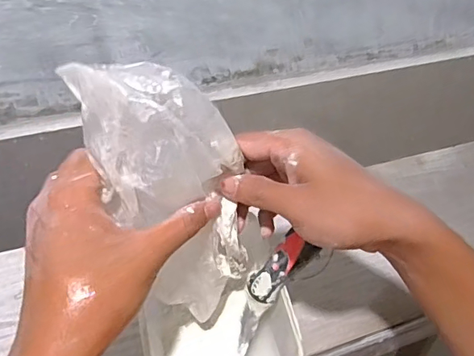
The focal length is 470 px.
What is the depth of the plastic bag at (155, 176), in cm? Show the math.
Edges: (114, 65), (207, 321)
Physical size: about 19.1 cm
Size in pixels = sqrt((207 - 114)^2 + (321 - 65)^2) = 272 px
Depth = focal length * physical size / size in pixels = 470 * 19.1 / 272 = 33.0 cm
